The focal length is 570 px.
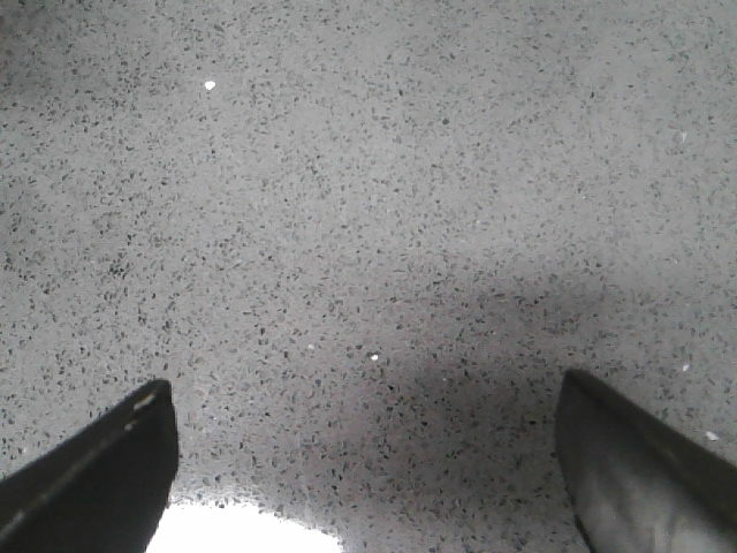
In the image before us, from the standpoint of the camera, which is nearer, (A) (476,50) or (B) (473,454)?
(B) (473,454)

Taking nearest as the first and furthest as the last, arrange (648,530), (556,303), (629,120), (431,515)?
(648,530) < (431,515) < (556,303) < (629,120)

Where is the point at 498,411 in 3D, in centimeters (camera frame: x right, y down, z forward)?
(5.7, 6.3, 24.2)

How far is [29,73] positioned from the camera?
11.36 inches

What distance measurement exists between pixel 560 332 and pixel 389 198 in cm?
9.8

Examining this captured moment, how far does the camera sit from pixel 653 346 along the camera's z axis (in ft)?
0.819

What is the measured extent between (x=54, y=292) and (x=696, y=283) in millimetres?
288

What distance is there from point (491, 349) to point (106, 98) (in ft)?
0.729

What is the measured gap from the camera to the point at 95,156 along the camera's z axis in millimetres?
275

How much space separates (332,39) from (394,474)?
0.212m

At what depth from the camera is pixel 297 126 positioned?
11.00 inches

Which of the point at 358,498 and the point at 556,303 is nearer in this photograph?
the point at 358,498

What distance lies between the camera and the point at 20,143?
0.277 m

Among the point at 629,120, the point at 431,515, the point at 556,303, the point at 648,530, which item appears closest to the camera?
the point at 648,530

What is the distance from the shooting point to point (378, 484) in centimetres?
23.4

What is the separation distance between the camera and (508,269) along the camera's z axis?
0.259 metres

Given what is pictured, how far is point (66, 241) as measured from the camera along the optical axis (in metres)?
0.263

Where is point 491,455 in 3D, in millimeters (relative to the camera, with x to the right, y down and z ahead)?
(53, 80, 237)

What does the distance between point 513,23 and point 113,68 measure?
8.09 inches

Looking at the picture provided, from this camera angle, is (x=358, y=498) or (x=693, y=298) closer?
(x=358, y=498)

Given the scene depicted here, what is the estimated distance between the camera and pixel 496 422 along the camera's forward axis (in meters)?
0.241

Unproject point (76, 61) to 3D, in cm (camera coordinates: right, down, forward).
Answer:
(-14.6, -10.2, 29.0)

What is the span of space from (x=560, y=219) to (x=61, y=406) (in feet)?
0.772
